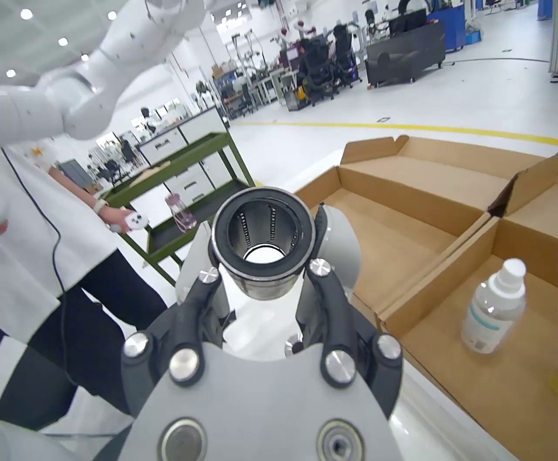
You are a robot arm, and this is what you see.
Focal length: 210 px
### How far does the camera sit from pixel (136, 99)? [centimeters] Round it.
513

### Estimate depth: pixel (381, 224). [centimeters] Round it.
40

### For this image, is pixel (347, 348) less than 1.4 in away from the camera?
No.

